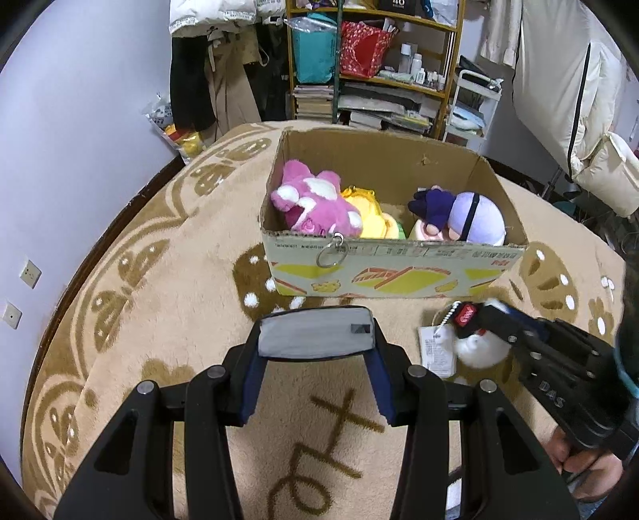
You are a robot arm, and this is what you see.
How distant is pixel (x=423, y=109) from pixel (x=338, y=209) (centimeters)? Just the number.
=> 107.7
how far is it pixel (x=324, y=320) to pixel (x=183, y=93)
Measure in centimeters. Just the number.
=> 109.4
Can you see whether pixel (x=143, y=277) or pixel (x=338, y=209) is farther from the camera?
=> pixel (x=143, y=277)
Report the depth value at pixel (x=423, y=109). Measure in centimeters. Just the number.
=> 89.6
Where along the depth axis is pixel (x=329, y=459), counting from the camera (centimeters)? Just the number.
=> 16.8
